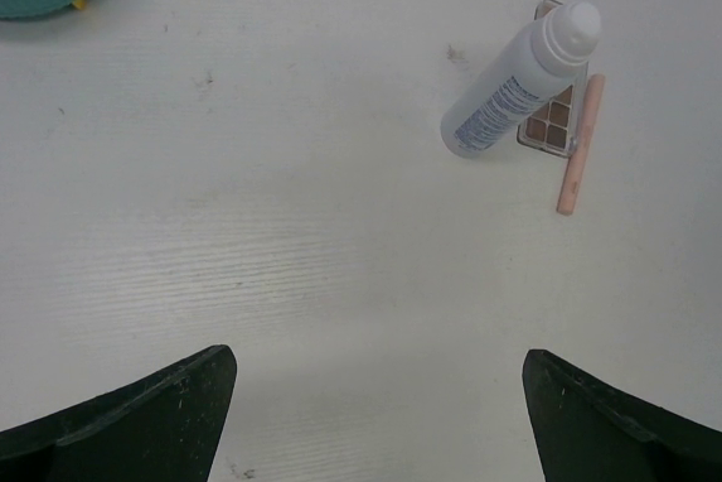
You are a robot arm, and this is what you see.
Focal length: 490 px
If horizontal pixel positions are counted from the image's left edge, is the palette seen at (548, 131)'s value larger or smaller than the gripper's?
larger
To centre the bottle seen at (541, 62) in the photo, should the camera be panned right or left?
right
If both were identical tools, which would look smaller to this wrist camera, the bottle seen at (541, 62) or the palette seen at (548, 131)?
the palette
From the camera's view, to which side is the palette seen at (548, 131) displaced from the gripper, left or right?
right
